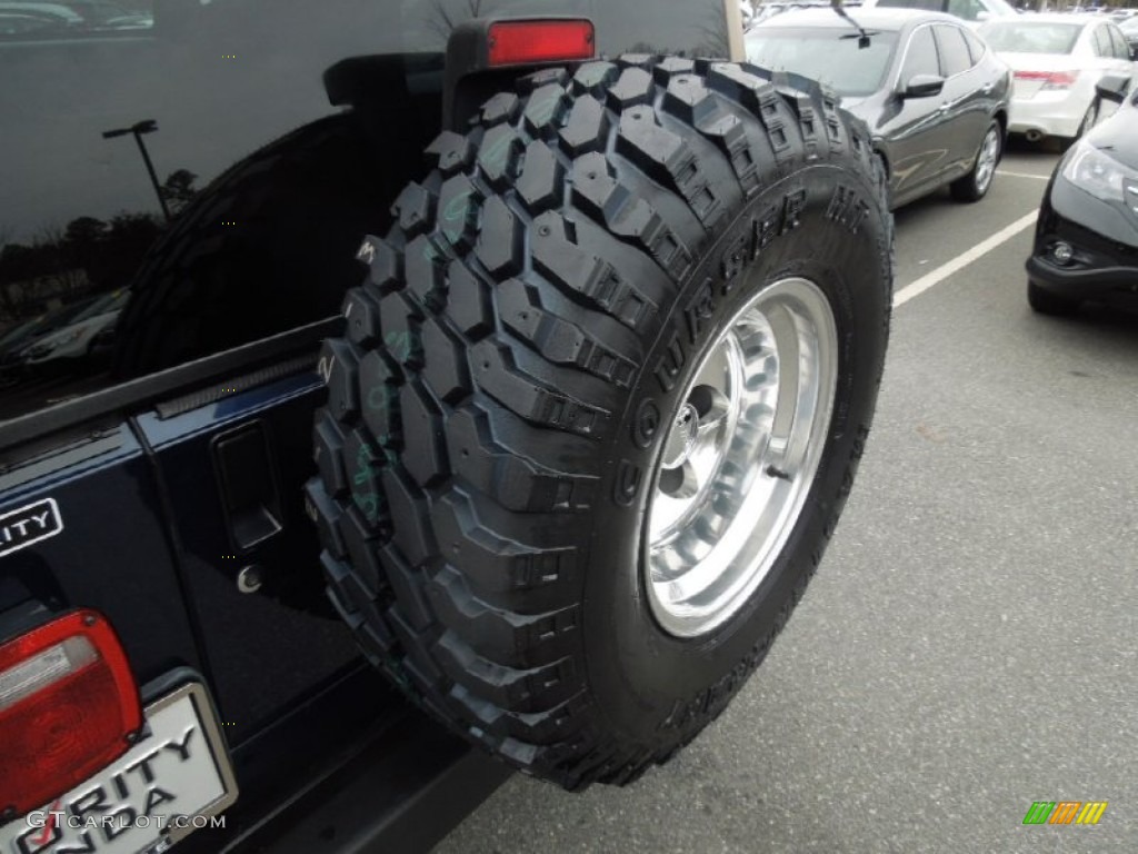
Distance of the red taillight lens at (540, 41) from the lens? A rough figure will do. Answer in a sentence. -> It's 1.4 m away.
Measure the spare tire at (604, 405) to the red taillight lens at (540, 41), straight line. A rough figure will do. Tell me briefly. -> About 0.5 m, straight-line.
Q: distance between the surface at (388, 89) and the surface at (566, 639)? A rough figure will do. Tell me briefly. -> Close to 0.7 m.
